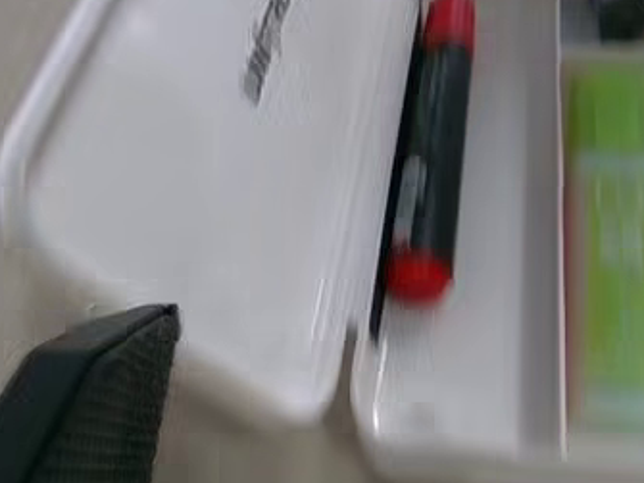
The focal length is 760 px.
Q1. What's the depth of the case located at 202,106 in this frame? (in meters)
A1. 0.174 meters

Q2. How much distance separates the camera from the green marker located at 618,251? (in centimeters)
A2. 19.4 centimeters

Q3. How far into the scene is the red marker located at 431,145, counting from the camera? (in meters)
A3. 0.220 meters

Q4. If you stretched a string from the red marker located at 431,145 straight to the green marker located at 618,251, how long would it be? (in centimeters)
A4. 6.0 centimeters

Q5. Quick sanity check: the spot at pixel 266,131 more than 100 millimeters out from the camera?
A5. Yes

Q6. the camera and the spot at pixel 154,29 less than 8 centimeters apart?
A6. No

